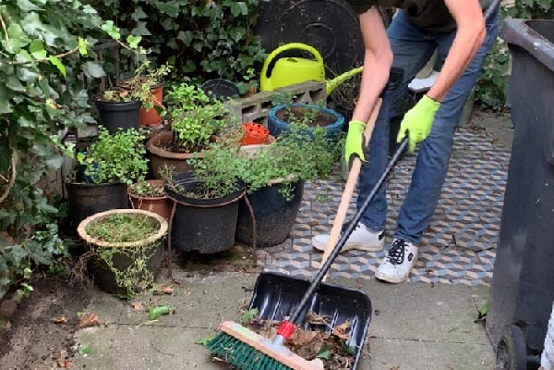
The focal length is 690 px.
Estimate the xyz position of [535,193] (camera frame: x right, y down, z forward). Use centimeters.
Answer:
(86, 3, 231)

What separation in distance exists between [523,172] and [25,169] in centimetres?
179

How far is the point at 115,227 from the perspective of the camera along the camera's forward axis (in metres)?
3.09

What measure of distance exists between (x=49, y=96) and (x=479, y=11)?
1488 millimetres

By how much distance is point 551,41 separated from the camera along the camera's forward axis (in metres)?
2.81

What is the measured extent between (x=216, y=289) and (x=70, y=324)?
0.65m

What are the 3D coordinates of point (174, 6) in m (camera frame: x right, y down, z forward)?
(-0.73, -1.26, 4.89)

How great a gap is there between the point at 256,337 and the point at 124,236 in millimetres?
866

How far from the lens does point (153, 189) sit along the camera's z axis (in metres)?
3.54

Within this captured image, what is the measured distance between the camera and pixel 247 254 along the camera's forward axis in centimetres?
345

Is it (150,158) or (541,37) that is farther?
(150,158)

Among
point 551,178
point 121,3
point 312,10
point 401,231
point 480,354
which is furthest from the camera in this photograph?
point 312,10

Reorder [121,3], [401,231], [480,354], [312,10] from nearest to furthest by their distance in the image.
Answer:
[480,354] < [401,231] < [121,3] < [312,10]

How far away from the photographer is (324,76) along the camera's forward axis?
5.31 meters

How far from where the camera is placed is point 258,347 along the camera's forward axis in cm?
238

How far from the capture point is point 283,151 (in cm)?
351

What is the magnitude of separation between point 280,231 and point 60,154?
125cm

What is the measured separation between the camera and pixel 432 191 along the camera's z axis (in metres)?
3.30

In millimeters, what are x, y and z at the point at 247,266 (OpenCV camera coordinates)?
(-140, 395, 3340)

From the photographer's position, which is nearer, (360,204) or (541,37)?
(541,37)

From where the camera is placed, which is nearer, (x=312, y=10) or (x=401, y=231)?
(x=401, y=231)

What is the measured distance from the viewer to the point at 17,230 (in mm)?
2773

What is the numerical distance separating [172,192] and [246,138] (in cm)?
93
